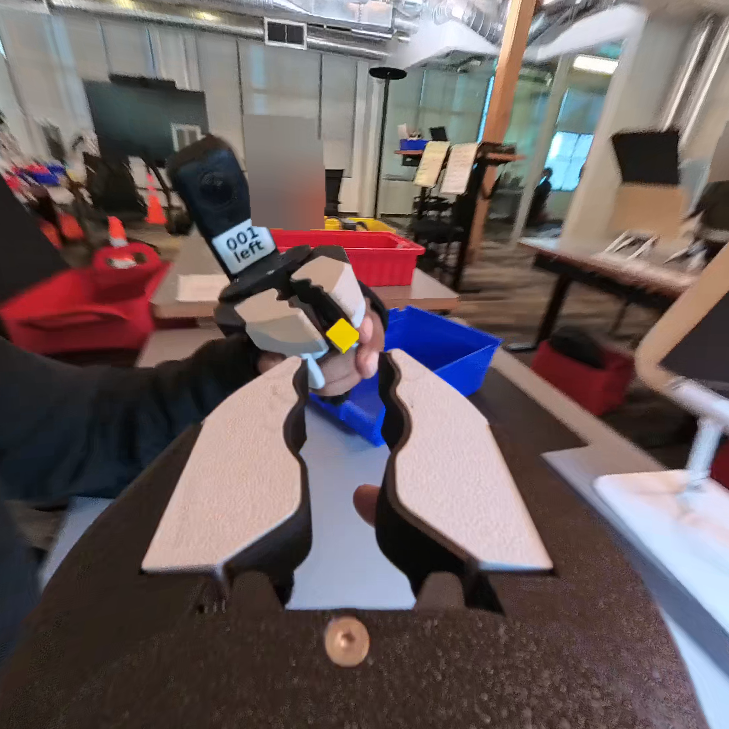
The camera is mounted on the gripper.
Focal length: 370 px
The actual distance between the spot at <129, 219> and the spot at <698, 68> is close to 615 cm.
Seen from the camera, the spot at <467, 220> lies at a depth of 344 cm.
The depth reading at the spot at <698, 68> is 409 cm.
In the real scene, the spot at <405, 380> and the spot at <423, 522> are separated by 5 cm, point to point.
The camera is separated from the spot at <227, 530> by 7 cm.
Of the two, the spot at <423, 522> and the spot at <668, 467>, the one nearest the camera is the spot at <423, 522>.
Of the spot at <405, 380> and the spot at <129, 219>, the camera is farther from the spot at <129, 219>.
